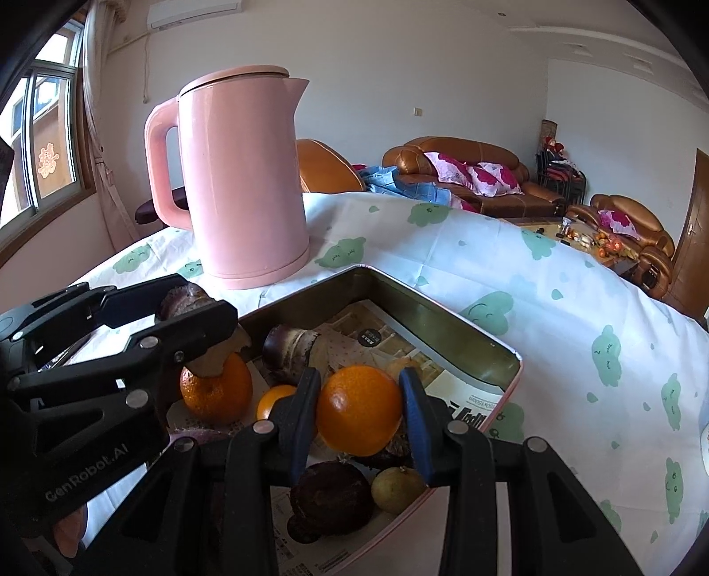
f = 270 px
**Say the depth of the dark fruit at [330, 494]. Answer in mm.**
Roughly 101 millimetres.

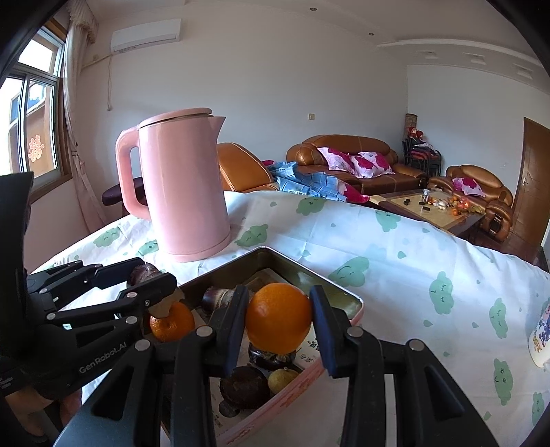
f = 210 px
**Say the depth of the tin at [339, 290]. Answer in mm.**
Roughly 202 millimetres.

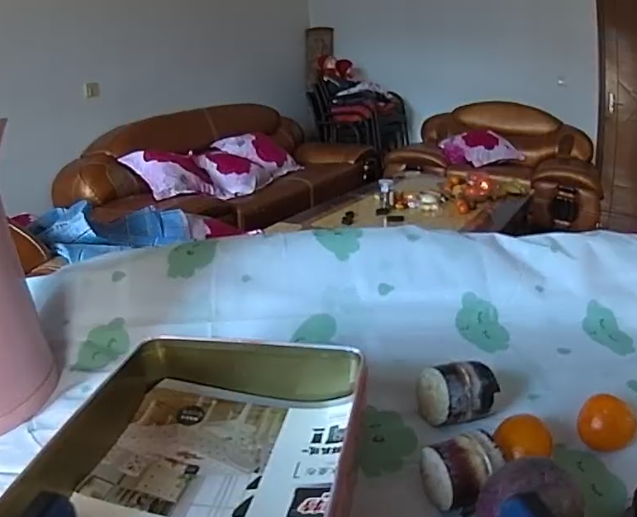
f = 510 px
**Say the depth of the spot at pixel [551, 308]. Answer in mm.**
Roughly 421 millimetres.

